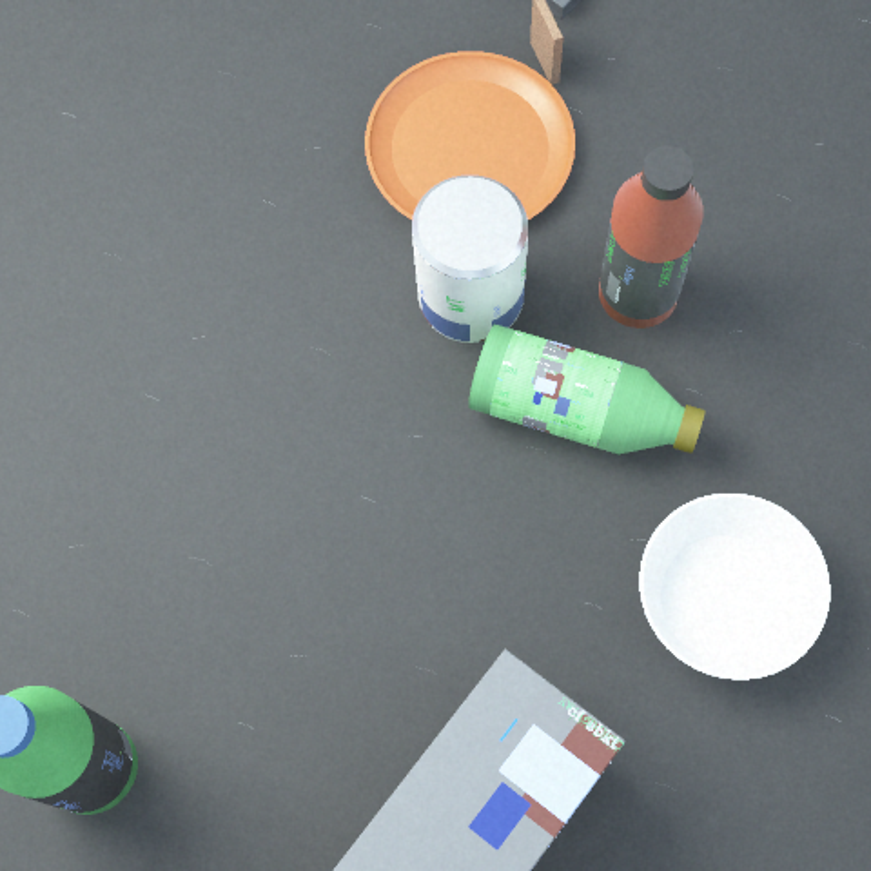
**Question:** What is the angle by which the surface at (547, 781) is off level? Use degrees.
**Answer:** 0 deg.

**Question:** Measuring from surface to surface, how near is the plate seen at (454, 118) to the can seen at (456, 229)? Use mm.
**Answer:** 5 millimeters.

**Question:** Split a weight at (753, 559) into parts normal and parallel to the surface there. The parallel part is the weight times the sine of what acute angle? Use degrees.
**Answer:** 1 deg.

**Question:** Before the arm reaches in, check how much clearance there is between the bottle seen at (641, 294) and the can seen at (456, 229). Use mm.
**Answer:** 53 millimeters.

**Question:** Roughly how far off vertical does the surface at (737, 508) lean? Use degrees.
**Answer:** 22 deg.

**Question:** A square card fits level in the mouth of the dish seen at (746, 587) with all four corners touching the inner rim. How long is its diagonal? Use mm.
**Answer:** 115 millimeters.

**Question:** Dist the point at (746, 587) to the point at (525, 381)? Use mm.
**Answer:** 197 millimeters.

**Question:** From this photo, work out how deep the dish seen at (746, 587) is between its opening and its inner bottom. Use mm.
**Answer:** 37 millimeters.

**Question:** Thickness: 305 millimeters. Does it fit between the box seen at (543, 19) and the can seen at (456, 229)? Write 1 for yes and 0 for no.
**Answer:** 0

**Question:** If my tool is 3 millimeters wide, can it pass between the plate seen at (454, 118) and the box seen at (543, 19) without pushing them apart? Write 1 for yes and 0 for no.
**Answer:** 1

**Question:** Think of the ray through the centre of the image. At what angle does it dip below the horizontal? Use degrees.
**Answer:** 71 deg.

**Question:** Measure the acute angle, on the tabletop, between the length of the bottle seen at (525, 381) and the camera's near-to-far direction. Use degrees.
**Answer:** 66 deg.

